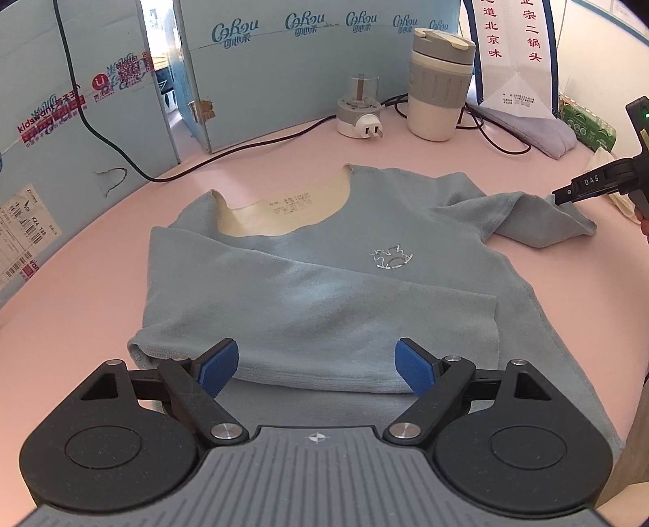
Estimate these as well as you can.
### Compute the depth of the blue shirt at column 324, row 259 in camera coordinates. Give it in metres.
0.233 metres

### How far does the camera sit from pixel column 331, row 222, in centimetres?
25.8 centimetres

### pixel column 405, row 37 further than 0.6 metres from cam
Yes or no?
no

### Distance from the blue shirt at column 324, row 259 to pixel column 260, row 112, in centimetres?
22.5 centimetres

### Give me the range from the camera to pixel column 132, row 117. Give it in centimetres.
24.2 centimetres

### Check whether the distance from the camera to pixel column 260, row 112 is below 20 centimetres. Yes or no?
no

